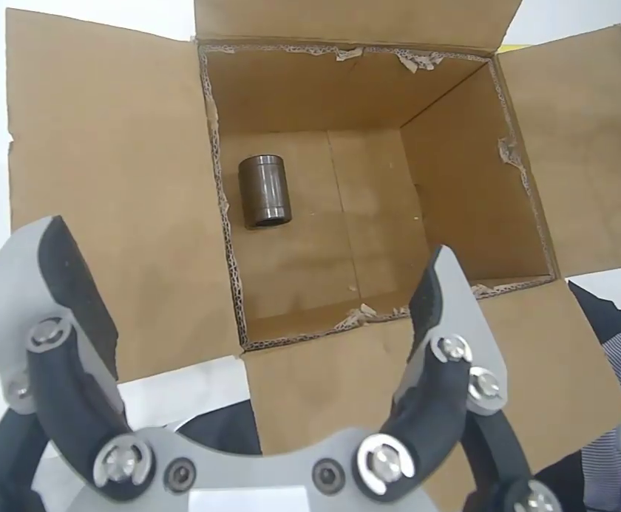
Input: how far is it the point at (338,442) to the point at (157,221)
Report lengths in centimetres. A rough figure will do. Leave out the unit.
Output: 18
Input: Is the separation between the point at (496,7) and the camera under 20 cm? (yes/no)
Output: No.
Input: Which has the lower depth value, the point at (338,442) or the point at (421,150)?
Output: point at (338,442)
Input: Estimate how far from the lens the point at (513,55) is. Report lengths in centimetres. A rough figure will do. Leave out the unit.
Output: 36
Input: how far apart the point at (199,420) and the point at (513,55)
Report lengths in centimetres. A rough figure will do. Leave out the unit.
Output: 49
